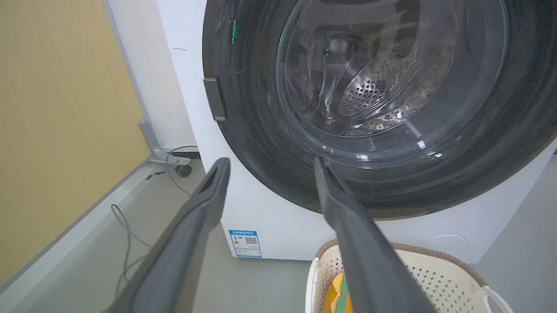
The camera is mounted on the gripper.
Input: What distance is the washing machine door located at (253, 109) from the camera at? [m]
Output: 0.324 m
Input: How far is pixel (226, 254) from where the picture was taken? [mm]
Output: 612 mm
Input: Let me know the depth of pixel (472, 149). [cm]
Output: 31.0 cm
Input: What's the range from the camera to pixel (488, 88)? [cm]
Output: 29.2 cm
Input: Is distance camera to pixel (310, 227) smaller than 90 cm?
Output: yes
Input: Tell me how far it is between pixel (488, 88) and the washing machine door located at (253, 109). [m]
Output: 0.343 m
